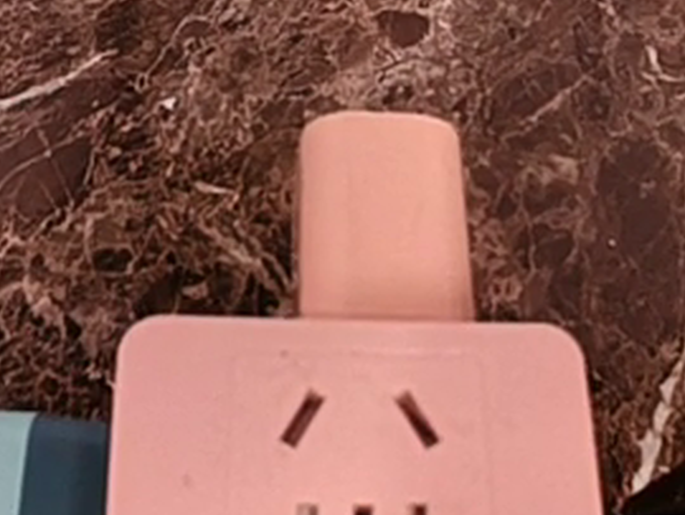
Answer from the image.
Camera-to-pixel (173, 97) range (cm)? Number only.
25.2
I need to know if pixel (615, 336) is closer than 40 cm to the camera.
Yes.
Give the depth of pixel (92, 54) relative to the camera. Give it in cm. Number only.
25.5
Depth of pixel (100, 495) from the viewer (cm)? Number only.
10.5
how about pixel (204, 414), is it farther than 4.5 cm from the camera
Yes.
How far away does pixel (74, 381) sit from the point where this was shot (cm)? Number only.
21.4
Work out how far pixel (57, 409) is from the camera's viewpoint. Give it in cm. Number only.
21.1
